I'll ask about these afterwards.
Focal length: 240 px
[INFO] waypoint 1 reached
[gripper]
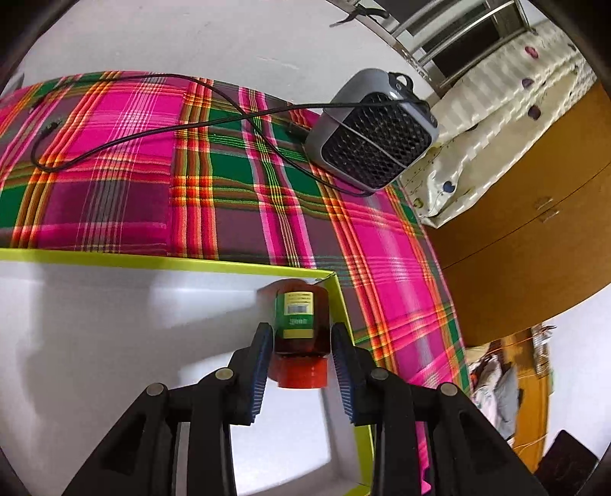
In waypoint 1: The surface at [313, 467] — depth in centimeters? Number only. 11.3
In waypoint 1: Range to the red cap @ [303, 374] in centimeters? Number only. 11.2
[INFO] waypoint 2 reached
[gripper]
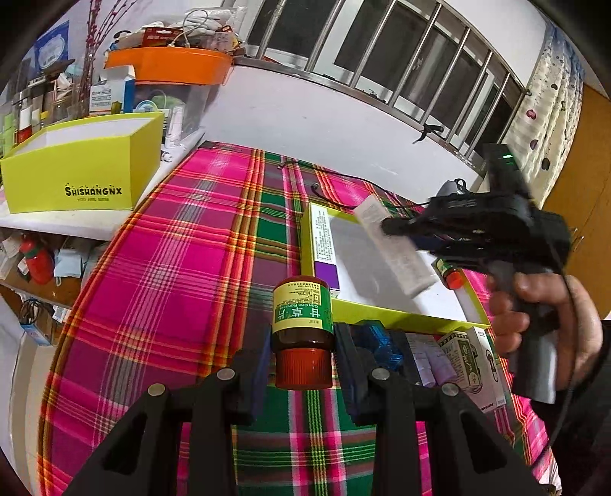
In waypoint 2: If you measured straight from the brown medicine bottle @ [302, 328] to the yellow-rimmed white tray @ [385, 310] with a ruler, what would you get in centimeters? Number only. 12.3
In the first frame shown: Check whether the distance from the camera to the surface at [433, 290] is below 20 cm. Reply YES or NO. NO
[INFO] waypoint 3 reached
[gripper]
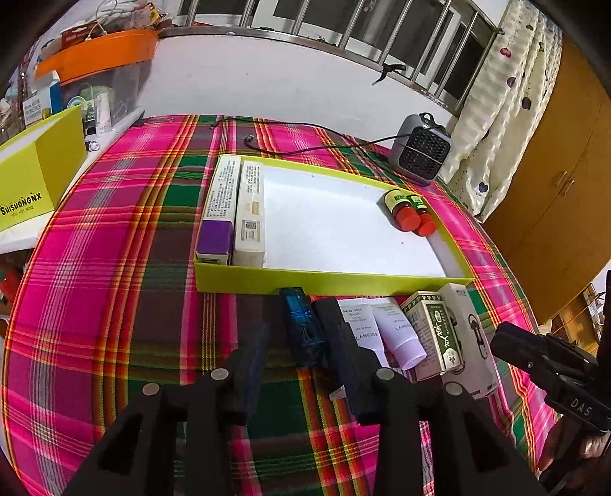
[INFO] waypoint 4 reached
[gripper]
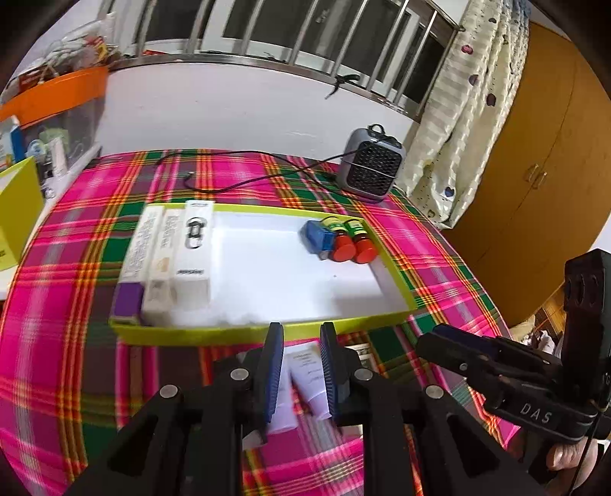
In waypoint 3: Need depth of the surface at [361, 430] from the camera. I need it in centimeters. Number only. 12.7
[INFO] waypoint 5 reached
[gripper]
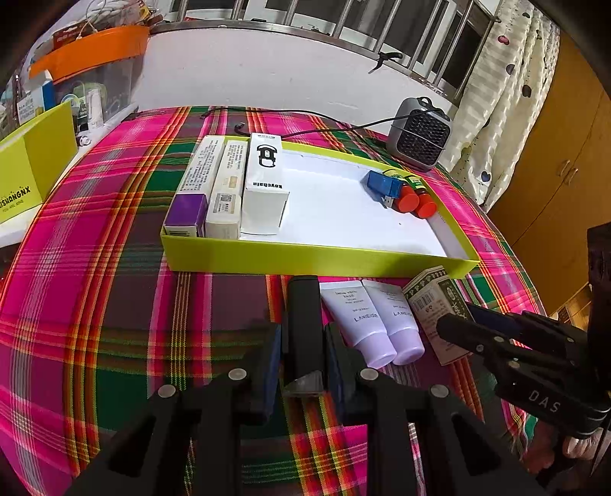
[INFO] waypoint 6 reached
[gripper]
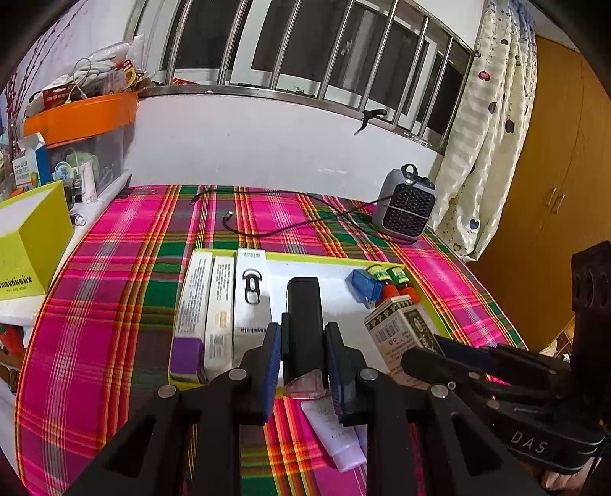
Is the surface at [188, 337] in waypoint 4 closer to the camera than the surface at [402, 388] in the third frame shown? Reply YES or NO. NO
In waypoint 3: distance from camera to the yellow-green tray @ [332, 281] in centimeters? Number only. 16.9
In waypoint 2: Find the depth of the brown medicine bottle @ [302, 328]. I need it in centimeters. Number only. 10.7
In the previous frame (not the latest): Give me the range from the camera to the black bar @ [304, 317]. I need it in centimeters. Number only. 12.2
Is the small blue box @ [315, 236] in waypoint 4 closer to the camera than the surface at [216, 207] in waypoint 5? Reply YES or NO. NO
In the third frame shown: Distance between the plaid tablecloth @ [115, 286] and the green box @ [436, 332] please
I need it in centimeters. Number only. 25.1
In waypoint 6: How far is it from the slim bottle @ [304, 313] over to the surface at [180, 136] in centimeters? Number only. 60.5
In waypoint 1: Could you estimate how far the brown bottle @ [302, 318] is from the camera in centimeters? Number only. 11.4
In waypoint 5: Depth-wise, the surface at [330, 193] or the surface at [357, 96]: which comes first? surface at [330, 193]
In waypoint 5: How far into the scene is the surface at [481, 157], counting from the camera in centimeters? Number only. 61.6
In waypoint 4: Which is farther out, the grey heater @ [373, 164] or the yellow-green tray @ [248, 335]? grey heater
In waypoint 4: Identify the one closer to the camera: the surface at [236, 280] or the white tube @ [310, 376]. white tube @ [310, 376]
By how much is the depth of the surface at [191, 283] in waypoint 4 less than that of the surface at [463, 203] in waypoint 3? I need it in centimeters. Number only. 60.6
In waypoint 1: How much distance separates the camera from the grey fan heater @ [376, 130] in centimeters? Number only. 19.4
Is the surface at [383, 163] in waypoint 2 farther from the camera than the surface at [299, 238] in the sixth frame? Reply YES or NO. YES
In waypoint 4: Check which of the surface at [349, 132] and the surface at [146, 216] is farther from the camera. surface at [349, 132]
